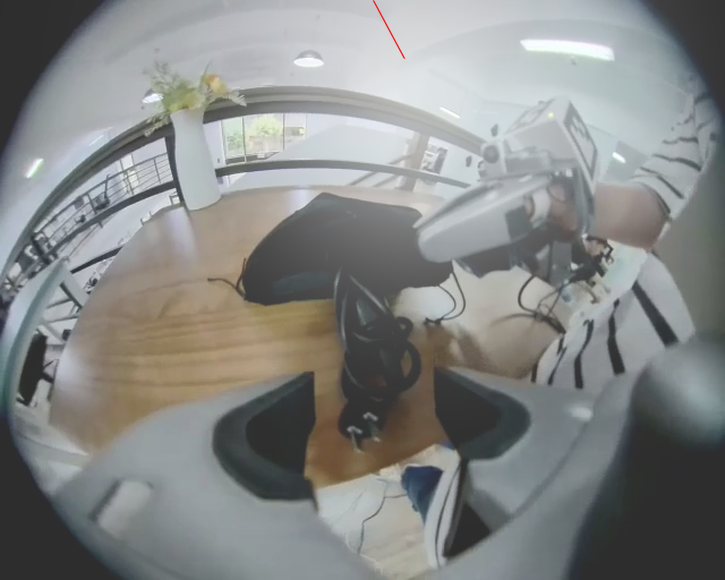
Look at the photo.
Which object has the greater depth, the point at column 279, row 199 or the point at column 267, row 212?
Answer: point at column 279, row 199
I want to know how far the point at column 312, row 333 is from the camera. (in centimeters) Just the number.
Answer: 16.2
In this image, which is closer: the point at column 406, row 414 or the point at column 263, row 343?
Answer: point at column 406, row 414
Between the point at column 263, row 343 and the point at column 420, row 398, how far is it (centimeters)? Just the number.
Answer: 15.5
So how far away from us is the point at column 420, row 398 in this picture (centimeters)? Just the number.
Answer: 13.2
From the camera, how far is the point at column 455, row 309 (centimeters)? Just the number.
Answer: 21.0
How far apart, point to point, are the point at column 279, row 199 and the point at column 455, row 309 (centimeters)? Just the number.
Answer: 43.9
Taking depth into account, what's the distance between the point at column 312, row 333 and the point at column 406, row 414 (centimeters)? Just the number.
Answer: 11.3
